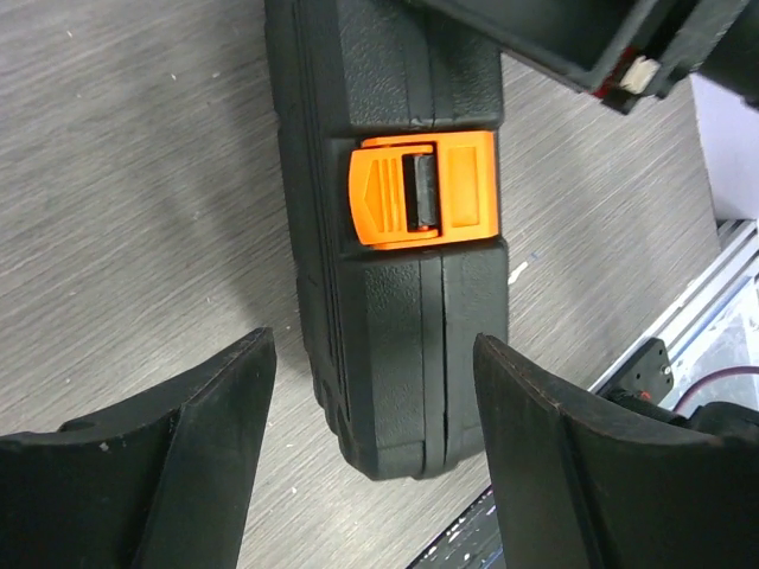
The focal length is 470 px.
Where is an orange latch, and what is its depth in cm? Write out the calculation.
Pixel: (422, 190)
Edge pixels: (419, 135), (428, 246)
Size in pixels = sqrt((428 - 419)^2 + (246 - 135)^2) = 111 px
Actual size ≈ 3.6 cm
Distance from the camera = focal length * actual size / size in pixels = 470 * 3.6 / 111 = 15.2 cm
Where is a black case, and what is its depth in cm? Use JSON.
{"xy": [362, 68], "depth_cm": 14.0}
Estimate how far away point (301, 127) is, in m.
0.18
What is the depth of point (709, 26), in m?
0.12
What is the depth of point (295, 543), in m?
0.32
